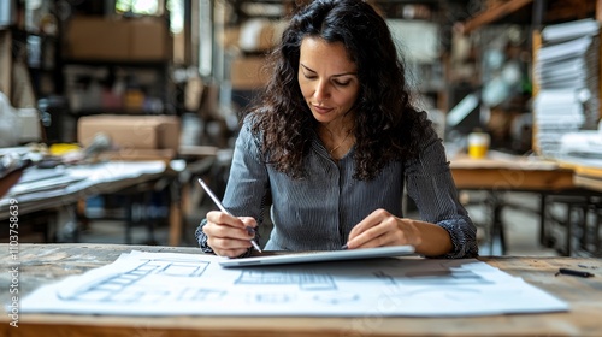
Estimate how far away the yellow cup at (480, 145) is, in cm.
303.5
